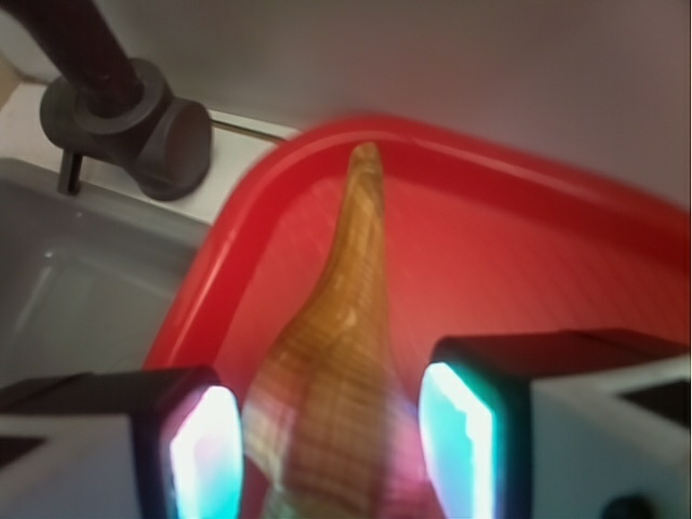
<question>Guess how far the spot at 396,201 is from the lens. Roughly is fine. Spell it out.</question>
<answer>Fifteen centimetres</answer>
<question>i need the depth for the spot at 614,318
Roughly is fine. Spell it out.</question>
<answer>Thirteen centimetres</answer>
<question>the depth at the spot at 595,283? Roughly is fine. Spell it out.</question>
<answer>Fourteen centimetres</answer>
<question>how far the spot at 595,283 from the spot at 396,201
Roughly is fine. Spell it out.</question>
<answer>Nine centimetres</answer>
